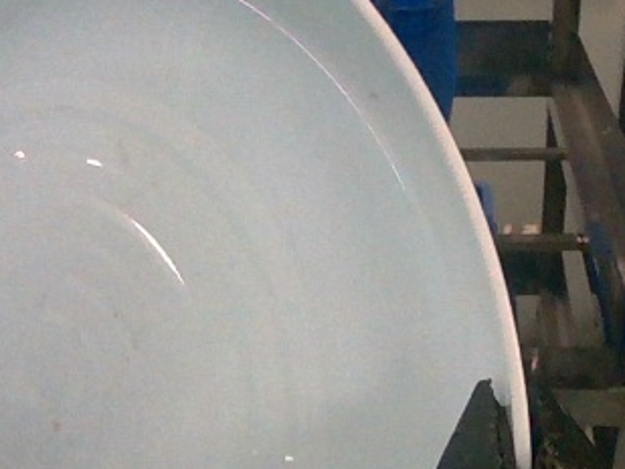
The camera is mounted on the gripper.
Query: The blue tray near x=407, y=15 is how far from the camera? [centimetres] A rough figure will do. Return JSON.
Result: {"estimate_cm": 80}
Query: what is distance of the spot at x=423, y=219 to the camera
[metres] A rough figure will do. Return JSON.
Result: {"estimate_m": 0.10}
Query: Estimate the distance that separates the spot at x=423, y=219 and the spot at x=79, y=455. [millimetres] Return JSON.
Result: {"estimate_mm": 73}
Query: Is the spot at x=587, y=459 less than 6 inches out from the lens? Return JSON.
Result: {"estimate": true}
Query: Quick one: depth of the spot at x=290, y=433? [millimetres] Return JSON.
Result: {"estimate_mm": 120}
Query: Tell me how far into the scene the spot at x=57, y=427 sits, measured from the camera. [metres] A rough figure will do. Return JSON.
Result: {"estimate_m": 0.14}
